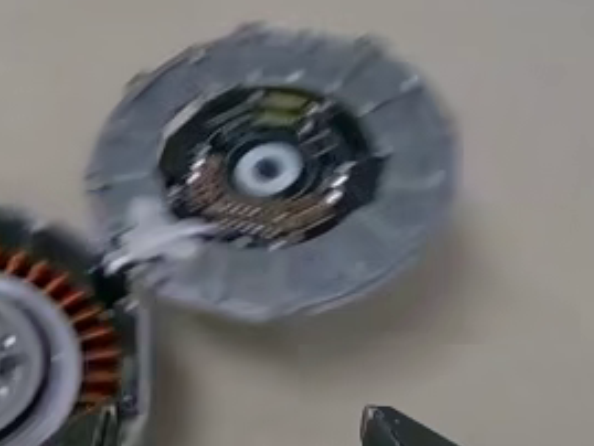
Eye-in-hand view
1. Depth estimate for the surface at column 96, row 352, please.
~19.5 cm
2. So which is further, the surface at column 27, row 290 or the surface at column 263, row 100?
The surface at column 263, row 100
3. 17 cm: is the surface at column 255, row 164 farther than that from the camera? Return a boolean.
True
